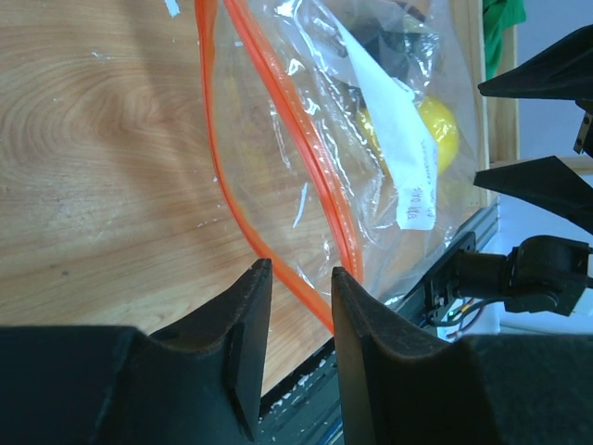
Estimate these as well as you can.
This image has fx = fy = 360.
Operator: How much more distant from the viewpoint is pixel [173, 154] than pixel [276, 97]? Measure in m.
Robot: 0.045 metres
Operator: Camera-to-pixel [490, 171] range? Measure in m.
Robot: 0.319 metres
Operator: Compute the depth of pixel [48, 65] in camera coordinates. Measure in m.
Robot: 0.134 metres
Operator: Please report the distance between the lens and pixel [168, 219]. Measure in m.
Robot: 0.175 metres
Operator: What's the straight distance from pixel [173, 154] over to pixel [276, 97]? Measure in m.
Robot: 0.071 metres
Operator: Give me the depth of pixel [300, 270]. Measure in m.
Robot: 0.254 metres
